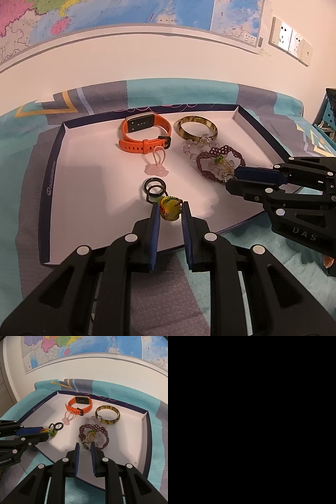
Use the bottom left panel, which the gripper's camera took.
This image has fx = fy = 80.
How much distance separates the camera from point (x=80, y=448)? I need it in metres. 0.134
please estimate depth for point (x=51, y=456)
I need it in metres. 0.126
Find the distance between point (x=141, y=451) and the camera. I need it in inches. 4.5
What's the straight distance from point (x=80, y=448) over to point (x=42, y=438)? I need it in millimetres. 71
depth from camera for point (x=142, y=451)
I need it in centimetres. 10.9
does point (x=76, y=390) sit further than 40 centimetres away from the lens No
